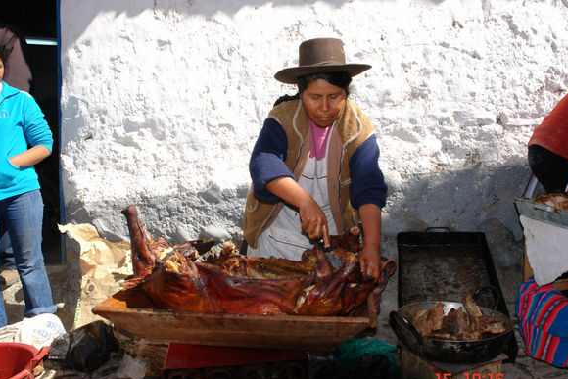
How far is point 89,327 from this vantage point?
11.4 ft

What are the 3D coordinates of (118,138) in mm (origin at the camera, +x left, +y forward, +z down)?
(1461, 4201, -451)

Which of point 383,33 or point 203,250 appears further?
point 383,33

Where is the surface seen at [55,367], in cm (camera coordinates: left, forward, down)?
(166, 343, 129)

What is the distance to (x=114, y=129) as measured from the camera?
4.19 m

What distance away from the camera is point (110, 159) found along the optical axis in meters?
4.20

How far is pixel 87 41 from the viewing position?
4188mm

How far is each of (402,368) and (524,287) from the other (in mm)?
1123

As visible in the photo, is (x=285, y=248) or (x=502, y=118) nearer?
(x=285, y=248)

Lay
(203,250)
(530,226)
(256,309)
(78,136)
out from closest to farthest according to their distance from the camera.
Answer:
(256,309) → (203,250) → (530,226) → (78,136)

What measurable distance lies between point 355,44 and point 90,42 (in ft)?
7.70

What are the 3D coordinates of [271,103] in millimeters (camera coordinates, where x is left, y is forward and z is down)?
(109, 4227, -771)

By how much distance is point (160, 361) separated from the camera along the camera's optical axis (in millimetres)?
3055

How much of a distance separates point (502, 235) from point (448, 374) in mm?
2089

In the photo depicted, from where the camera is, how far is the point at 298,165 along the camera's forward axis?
2933mm

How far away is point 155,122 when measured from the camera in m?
4.19

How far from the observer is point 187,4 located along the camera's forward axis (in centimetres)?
417

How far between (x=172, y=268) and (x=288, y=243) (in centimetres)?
96

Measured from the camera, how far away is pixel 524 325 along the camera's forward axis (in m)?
3.31

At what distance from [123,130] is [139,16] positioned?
1.02 meters

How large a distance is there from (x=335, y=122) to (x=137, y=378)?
2.14 meters

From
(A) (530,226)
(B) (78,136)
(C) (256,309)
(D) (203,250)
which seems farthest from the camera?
(B) (78,136)

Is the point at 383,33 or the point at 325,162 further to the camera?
the point at 383,33
